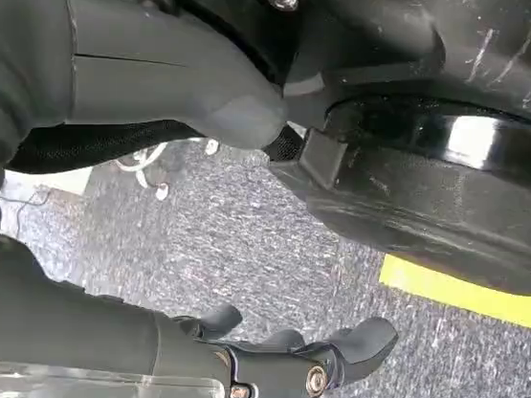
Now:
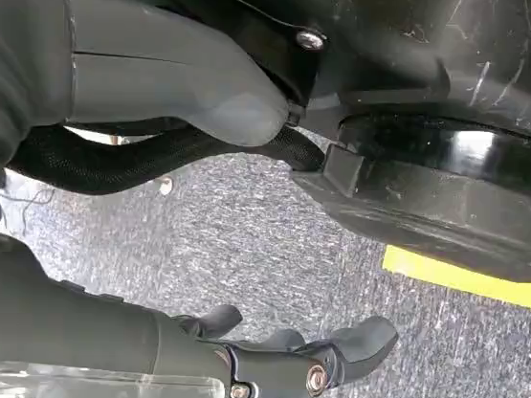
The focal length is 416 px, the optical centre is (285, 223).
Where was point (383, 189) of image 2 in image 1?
[367, 180]
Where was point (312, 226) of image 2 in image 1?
[308, 236]
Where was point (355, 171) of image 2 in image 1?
[337, 160]
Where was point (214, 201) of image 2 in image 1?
[210, 208]
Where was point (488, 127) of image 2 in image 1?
[490, 111]
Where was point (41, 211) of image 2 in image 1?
[36, 213]
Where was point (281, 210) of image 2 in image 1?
[277, 219]
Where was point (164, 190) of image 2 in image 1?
[159, 196]
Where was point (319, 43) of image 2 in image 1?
[292, 1]
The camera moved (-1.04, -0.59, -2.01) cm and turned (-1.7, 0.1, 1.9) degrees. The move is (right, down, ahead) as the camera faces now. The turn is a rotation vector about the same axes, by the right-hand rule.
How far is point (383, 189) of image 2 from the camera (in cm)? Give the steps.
In image 1: (367, 180)
Lens distortion: small
Corrected for the turn = (367, 180) rotated by (1.7, -0.1, -1.9) degrees = (365, 165)
Disparity in y = 165 - 189 = -24 px
Pixels from centre = 165 - 223 = -58 px
Depth = (focal length * move down - pixels from centre * move ahead) / disparity = (416 * (-0.59) - (-58) * (-2.01)) / (-24) = (-245.44 - 116.58) / (-24) = -362.02 / (-24) = 15.1 cm
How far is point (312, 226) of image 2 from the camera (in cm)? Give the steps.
In image 1: (308, 236)
Lens distortion: small
Corrected for the turn = (308, 236) rotated by (1.7, -0.1, -1.9) degrees = (307, 223)
Disparity in x = 307 - 312 = -5 px, too small to triangulate
Depth by eye: about 85.8 cm
